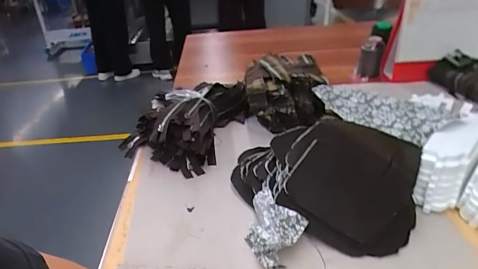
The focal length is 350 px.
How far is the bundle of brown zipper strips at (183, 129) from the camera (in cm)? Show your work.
Edges: (119, 148), (243, 83)
Actual span ≈ 28.1 cm
Apparent span = √((243 - 119)² + (148 - 83)²) = 140 px
Distance from the camera = focal length × actual span / apparent span = 350 × 28.1 / 140 = 70.2 cm
